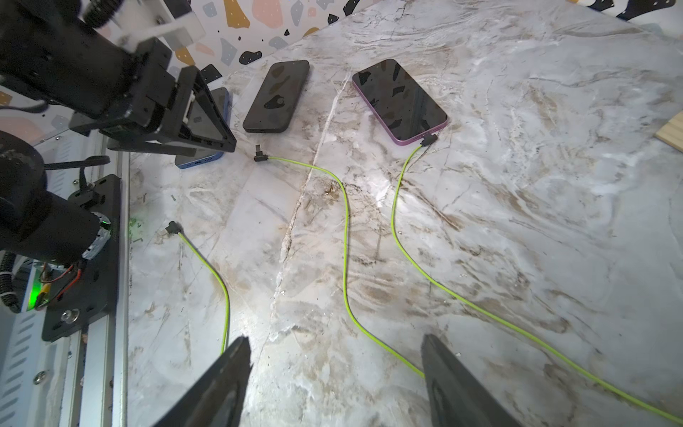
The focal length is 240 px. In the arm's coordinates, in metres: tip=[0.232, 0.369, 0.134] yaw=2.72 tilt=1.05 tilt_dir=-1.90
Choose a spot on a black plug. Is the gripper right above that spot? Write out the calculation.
Black plug: pixel (259, 157)
Where the gripper would land: (361, 365)
Offset right in the picture ≈ -0.121 m
Offset up in the picture ≈ 0.215 m
Picture right, in the arm's axes = (cos(yaw), sin(yaw)) = (cos(2.72), sin(2.72)) = (-0.912, 0.409)
Picture up, in the arm's axes = (-sin(yaw), cos(yaw)) = (-0.409, -0.912)
Move = offset right × picture right + offset up × picture up = -0.121 × (-0.912, 0.409) + 0.215 × (-0.409, -0.912) = (0.022, -0.246) m
New position = tip + move = (0.232, 0.369) + (0.022, -0.246) = (0.254, 0.123) m
Distance to move = √(0.022² + (-0.246)²) = 0.247 m
Lined up (within 0.02 m)? 0.247 ≥ 0.02, so no
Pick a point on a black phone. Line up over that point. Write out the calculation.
Black phone: pixel (271, 111)
Where the gripper would land: (361, 365)
Offset right in the picture ≈ -0.117 m
Offset up in the picture ≈ 0.297 m
Picture right, in the arm's axes = (cos(yaw), sin(yaw)) = (cos(2.72), sin(2.72)) = (-0.912, 0.409)
Picture up, in the arm's axes = (-sin(yaw), cos(yaw)) = (-0.409, -0.912)
Move = offset right × picture right + offset up × picture up = -0.117 × (-0.912, 0.409) + 0.297 × (-0.409, -0.912) = (-0.015, -0.319) m
New position = tip + move = (0.232, 0.369) + (-0.015, -0.319) = (0.217, 0.050) m
Distance to move = √((-0.015)² + (-0.319)²) = 0.319 m
Lined up already (within 0.02 m)? 0.319 ≥ 0.02, so no
